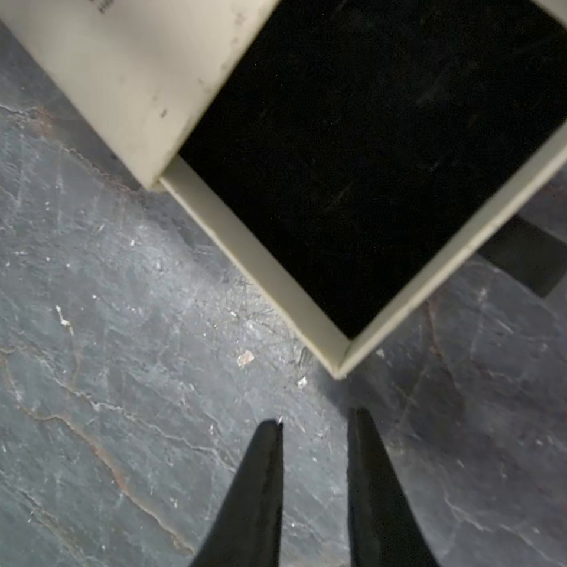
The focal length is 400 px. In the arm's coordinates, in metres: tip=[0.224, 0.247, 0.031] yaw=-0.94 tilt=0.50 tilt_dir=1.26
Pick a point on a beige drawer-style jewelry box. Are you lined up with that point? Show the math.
Beige drawer-style jewelry box: pixel (338, 58)
Spot straight below the gripper: (333, 408)
Error right in the picture ~ 0.002 m
Error up in the picture ~ 0.090 m
Picture right, in the arm's axes = (cos(yaw), sin(yaw)) = (cos(-0.94), sin(-0.94)) = (0.590, -0.808)
Picture up, in the arm's axes = (-sin(yaw), cos(yaw)) = (0.808, 0.590)
Move = error right * picture right + error up * picture up = 0.002 * (0.590, -0.808) + 0.090 * (0.808, 0.590) = (0.074, 0.051) m
Goal = tip + move = (0.224, 0.247) + (0.074, 0.051) = (0.298, 0.298) m
Distance to move = sqrt(0.074**2 + 0.051**2) = 0.090 m
Lined up (within 0.02 m)? 0.090 >= 0.02, so no
